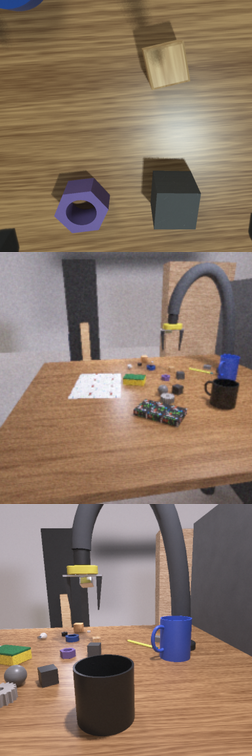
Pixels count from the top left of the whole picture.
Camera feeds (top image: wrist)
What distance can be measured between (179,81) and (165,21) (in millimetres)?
47

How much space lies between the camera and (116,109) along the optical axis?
0.671 ft

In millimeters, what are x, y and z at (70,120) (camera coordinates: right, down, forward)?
(-43, -4, 208)

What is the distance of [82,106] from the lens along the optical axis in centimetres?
20.4

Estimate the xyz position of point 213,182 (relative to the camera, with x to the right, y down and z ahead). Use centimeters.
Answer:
(7.9, 5.1, 22.7)

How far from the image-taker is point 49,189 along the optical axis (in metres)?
0.229

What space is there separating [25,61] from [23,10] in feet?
0.110

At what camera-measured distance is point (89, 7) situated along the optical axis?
0.180 meters

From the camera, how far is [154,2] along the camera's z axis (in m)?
0.178

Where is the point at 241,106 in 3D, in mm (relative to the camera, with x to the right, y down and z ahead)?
(94, -15, 203)

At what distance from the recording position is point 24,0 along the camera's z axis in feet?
0.530

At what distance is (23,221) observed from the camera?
0.241 m

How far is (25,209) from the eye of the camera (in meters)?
0.236

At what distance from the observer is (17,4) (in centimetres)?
16.2

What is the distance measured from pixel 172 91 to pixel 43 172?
0.127 m

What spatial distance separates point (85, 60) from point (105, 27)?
27 mm
